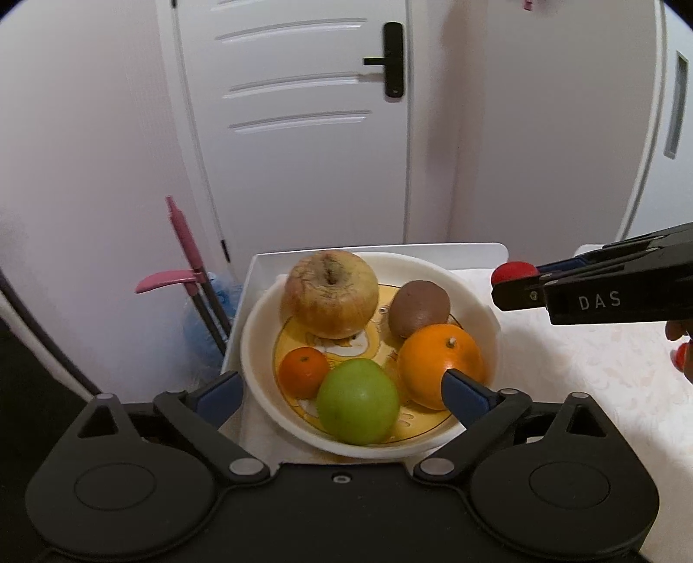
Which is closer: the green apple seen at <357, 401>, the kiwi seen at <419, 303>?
The green apple
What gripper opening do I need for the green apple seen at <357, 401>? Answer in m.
Roughly 0.050 meters
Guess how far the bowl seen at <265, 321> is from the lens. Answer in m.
Roughly 0.261 meters
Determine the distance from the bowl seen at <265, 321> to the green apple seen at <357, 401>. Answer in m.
Roughly 0.117 meters
